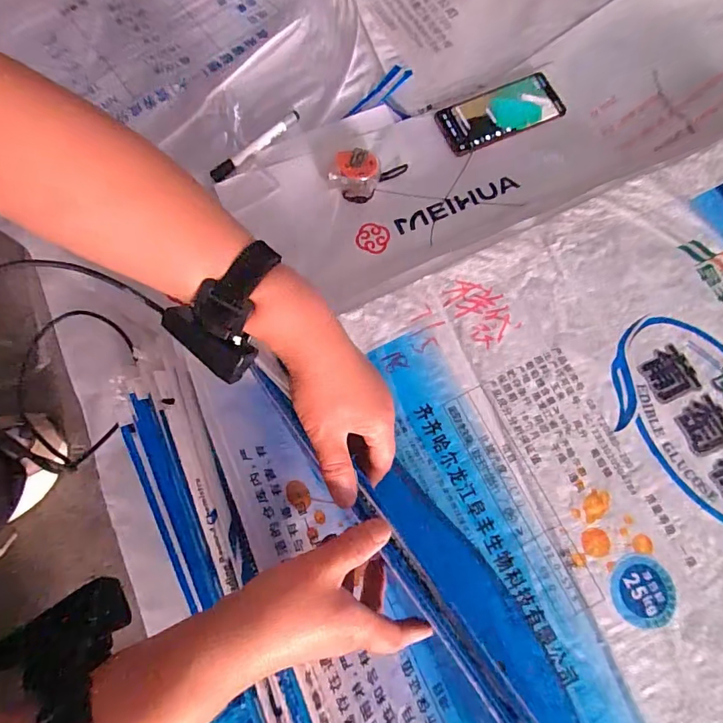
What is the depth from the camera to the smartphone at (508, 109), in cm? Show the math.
Edge pixels: (442, 135), (555, 91)
Actual span across the view: about 16.7 cm
Span in pixels = sqrt((555 - 442)^2 + (135 - 91)^2) = 121 px
Focal length: about 460 px
Depth = focal length * actual span / span in pixels = 460 * 16.7 / 121 = 63.5 cm
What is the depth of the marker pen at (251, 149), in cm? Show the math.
Edge pixels: (212, 179), (299, 115)
Actual span across the view: about 14.4 cm
Span in pixels = sqrt((299 - 212)^2 + (179 - 115)^2) = 108 px
Depth = focal length * actual span / span in pixels = 460 * 14.4 / 108 = 61.3 cm
